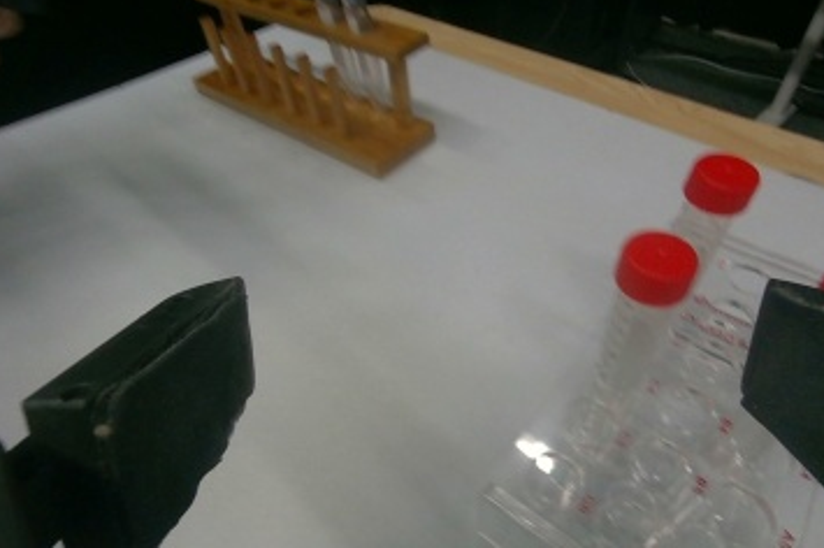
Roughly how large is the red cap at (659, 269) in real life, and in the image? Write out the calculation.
Real size ≈ 1.9 cm
Edges: (621, 255), (690, 281)
Size in the image = √((690 − 621)² + (281 − 255)²) = 74 px
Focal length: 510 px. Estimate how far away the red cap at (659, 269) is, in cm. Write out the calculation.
Depth = focal length × real size ÷ size in the image = 510 × 1.9 ÷ 74 = 13.1 cm
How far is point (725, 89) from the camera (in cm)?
165.0
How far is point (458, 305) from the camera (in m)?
0.291
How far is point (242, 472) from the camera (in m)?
0.228
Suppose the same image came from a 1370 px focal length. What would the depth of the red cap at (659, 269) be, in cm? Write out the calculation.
Depth = focal length × real size ÷ size in the image = 1370 × 1.9 ÷ 74 = 35.2 cm
